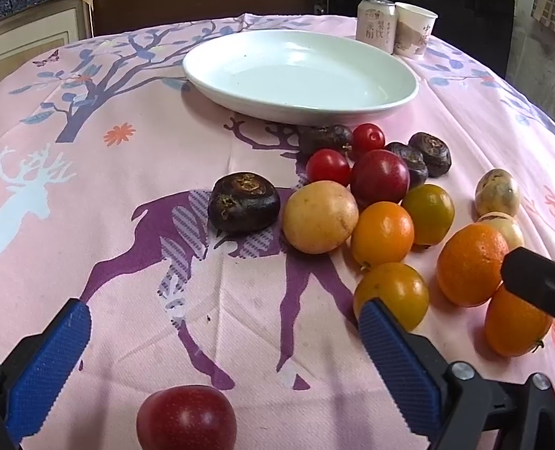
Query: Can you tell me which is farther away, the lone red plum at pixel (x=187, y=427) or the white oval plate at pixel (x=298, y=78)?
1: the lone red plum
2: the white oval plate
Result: 2: the white oval plate
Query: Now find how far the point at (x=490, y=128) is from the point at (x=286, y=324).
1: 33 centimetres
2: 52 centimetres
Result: 1: 33 centimetres
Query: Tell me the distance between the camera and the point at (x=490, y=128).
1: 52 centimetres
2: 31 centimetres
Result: 2: 31 centimetres
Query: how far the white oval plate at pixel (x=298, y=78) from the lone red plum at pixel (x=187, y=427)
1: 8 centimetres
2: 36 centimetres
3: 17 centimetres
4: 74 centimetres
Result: 2: 36 centimetres
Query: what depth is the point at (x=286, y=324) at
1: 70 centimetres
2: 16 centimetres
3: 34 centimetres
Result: 2: 16 centimetres
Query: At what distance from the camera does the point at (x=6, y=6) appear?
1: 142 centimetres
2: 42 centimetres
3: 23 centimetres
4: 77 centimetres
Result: 4: 77 centimetres
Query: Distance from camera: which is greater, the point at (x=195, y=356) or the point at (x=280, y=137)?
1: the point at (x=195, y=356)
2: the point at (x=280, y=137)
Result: 2: the point at (x=280, y=137)
